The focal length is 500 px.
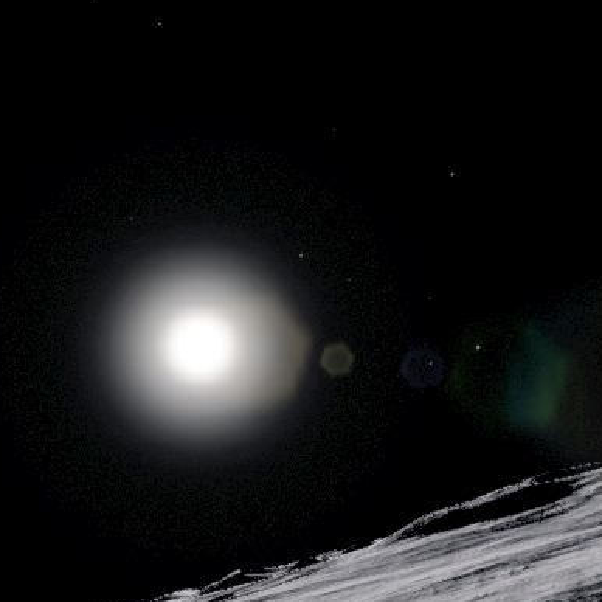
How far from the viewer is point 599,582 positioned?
13729mm

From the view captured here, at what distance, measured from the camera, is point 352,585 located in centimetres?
4605

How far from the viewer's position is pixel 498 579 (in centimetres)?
2079

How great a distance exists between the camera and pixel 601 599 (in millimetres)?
11776

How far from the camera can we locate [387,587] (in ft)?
112

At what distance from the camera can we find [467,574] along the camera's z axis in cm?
2678

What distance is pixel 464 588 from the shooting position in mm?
21178
